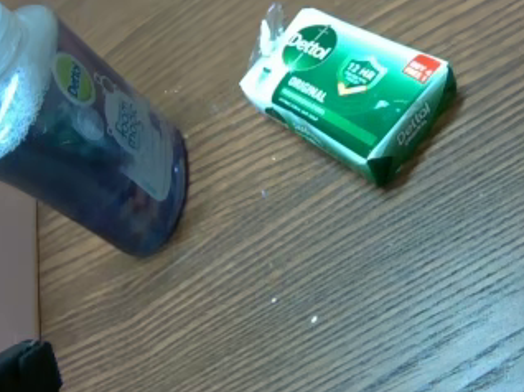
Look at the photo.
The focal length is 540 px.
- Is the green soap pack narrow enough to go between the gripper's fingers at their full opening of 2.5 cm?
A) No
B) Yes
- A)
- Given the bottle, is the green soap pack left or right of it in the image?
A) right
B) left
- A)
